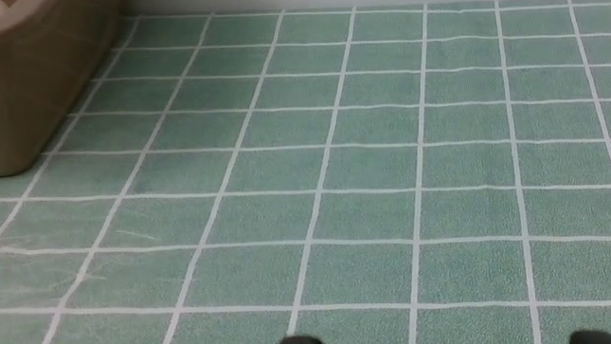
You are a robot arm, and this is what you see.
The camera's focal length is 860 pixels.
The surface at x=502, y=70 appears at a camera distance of 49.1 centimetres.
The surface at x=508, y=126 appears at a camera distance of 44.2 centimetres.
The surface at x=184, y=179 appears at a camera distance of 43.5 centimetres.
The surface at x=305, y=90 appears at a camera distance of 49.7 centimetres.
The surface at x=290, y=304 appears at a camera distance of 35.1 centimetres.
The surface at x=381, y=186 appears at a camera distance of 41.1 centimetres.
